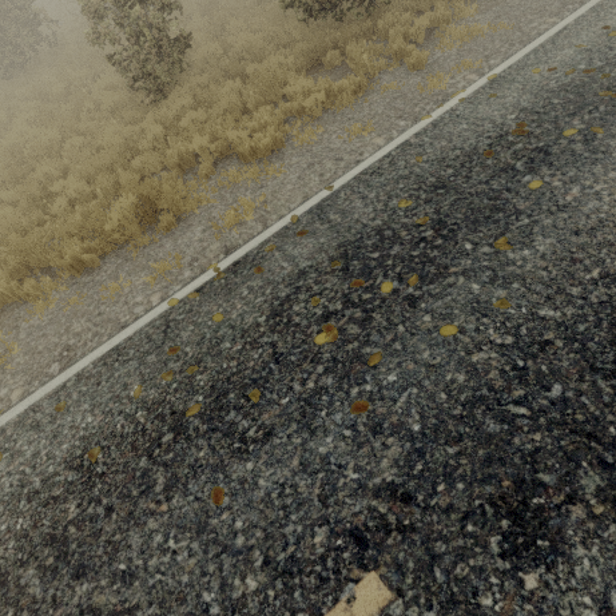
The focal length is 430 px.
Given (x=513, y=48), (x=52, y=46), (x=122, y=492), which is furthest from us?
(x=52, y=46)

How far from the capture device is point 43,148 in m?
9.16

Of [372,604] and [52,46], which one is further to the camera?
[52,46]

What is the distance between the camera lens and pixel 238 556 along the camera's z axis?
3.09 m

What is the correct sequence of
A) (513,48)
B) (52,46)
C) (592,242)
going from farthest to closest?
(52,46)
(513,48)
(592,242)

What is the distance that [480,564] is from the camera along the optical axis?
109 inches

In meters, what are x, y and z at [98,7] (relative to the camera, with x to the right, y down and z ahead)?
(-4.30, -6.16, 8.14)

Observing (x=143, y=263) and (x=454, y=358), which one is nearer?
(x=454, y=358)

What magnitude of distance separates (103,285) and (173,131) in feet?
13.6

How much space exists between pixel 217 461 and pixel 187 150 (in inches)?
220

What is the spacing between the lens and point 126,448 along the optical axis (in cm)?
390

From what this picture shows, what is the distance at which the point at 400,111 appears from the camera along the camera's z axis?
22.3 ft

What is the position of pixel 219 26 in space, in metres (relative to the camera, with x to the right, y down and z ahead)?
(-2.64, -8.38, 12.09)

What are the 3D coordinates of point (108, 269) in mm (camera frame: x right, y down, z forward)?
(-2982, -588, 6154)

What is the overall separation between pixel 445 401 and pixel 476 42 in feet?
23.4

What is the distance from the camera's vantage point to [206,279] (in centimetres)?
520

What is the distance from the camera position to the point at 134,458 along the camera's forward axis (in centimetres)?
381

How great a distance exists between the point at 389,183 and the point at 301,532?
13.3 ft

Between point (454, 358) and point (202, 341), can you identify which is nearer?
point (454, 358)

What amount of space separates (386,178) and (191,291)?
2862 millimetres

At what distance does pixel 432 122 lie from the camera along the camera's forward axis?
608 cm

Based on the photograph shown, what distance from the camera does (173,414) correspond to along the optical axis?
4.00m

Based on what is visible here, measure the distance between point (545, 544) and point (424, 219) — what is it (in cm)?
312
